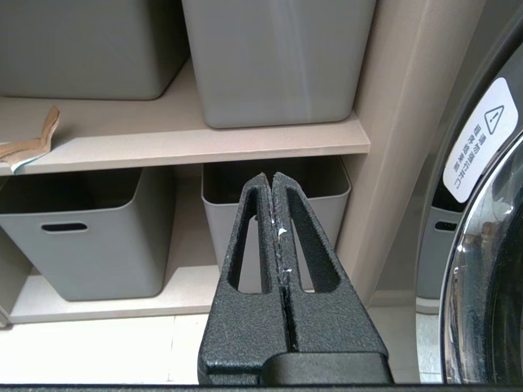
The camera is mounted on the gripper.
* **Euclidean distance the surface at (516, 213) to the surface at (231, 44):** 357 mm
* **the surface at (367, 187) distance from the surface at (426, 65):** 204 mm
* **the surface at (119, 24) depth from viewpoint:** 519 mm
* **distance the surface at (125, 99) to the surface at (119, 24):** 131 mm
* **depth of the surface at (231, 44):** 448 mm
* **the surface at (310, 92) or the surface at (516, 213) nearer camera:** the surface at (516, 213)
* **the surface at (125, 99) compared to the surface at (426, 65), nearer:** the surface at (426, 65)
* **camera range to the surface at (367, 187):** 544 mm
